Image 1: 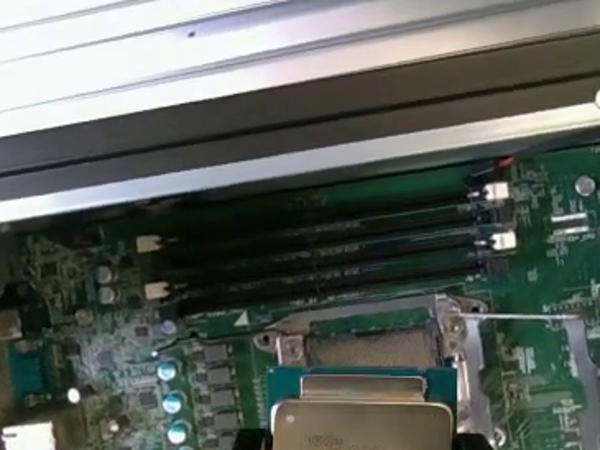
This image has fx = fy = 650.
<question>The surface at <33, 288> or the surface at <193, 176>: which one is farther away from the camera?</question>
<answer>surface at <33, 288></answer>
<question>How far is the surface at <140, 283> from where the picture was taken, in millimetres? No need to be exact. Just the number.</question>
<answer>299</answer>
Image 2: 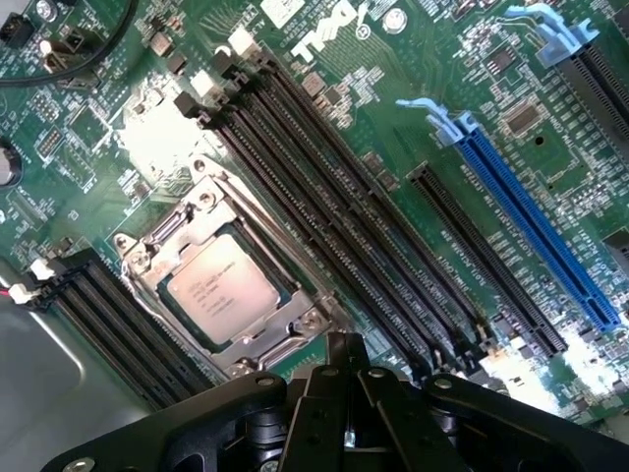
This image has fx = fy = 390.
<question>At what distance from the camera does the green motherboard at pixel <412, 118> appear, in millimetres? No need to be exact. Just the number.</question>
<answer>145</answer>
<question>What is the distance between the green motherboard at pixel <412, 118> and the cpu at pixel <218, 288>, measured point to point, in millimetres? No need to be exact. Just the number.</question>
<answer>107</answer>
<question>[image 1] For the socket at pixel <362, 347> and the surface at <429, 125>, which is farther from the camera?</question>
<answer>socket at pixel <362, 347></answer>
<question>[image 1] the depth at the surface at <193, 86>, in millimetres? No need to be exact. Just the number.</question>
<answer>322</answer>
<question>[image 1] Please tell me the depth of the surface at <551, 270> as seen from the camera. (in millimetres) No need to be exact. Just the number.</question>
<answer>278</answer>
